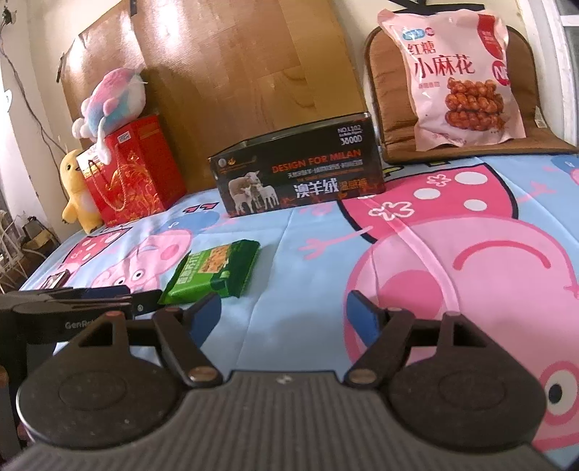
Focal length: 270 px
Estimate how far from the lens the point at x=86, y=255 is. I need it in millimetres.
433
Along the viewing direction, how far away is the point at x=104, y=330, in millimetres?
71
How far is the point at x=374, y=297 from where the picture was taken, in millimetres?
161
